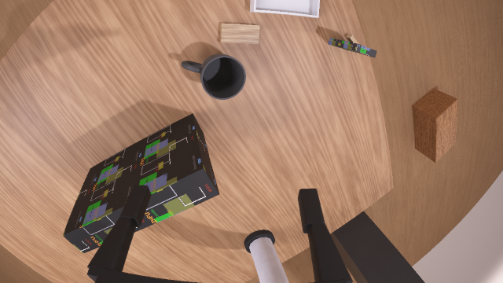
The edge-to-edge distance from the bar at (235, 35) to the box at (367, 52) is 15.5 cm.
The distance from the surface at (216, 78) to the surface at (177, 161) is 18.3 cm.
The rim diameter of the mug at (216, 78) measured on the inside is 6.6 cm.
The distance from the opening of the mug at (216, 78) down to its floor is 6.8 cm.
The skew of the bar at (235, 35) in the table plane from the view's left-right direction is 4°.
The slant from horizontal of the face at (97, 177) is 90°.
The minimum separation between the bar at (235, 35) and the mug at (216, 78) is 2.0 cm.
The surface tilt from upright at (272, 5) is 90°.
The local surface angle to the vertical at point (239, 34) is 90°.
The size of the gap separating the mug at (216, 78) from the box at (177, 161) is 6.0 cm.
